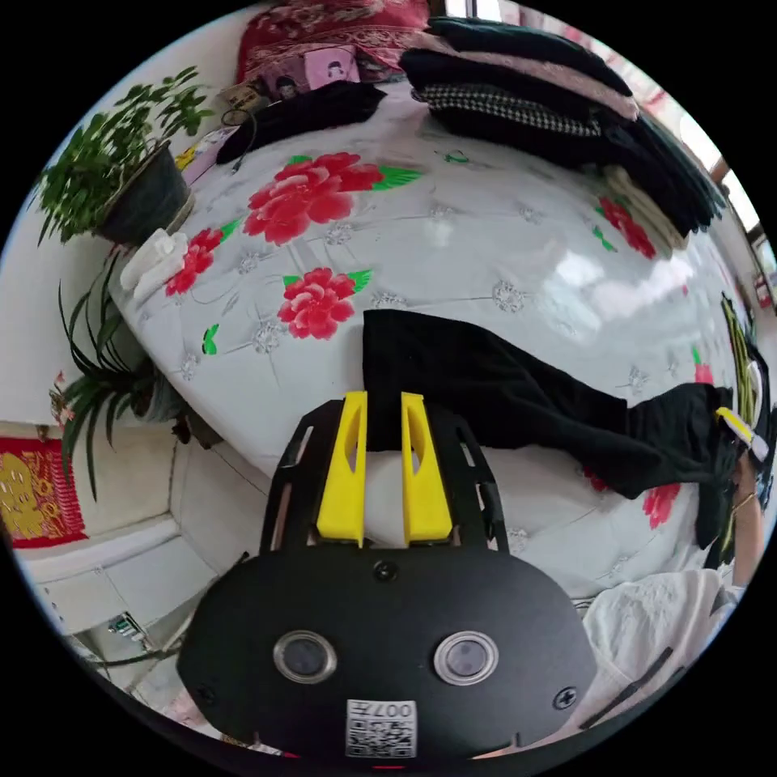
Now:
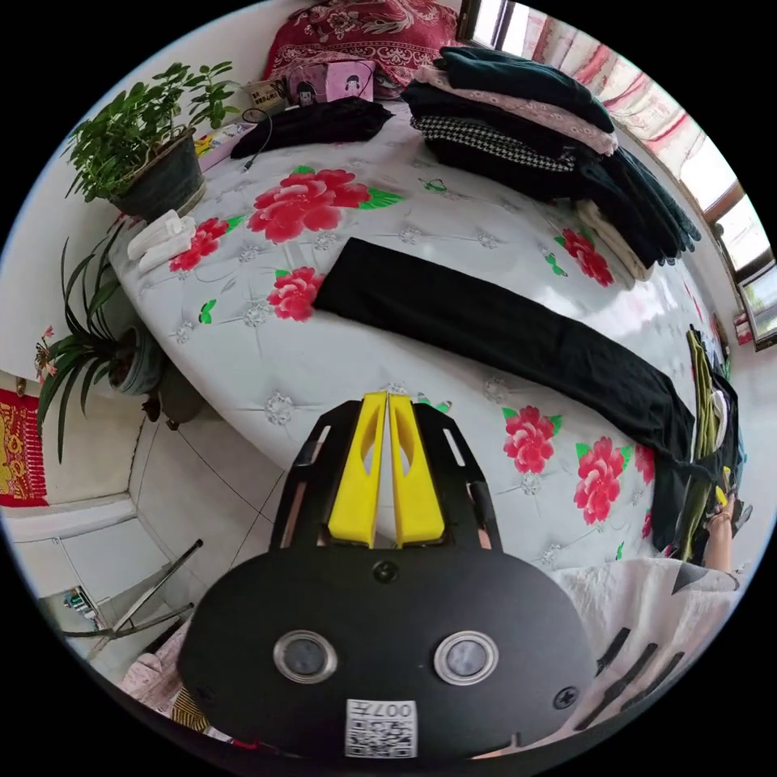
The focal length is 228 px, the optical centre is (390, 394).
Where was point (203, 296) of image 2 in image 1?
[204, 321]
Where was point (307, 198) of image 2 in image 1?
[308, 188]
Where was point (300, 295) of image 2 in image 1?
[318, 304]
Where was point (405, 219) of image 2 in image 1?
[431, 197]
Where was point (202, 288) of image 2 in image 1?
[202, 312]
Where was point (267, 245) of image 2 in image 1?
[269, 249]
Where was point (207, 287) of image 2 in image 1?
[207, 310]
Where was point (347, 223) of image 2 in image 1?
[362, 209]
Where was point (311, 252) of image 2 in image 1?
[323, 249]
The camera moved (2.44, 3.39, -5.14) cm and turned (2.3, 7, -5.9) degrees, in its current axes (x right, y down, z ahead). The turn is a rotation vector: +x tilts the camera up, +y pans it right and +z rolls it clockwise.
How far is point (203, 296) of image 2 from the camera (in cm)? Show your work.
Same point in image 1: (204, 321)
Lens distortion: too large to triangulate
Estimated depth ≈ 23.4 cm
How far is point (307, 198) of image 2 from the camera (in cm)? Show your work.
Same point in image 1: (308, 188)
Lens distortion: too large to triangulate
Estimated depth ≈ 27.2 cm
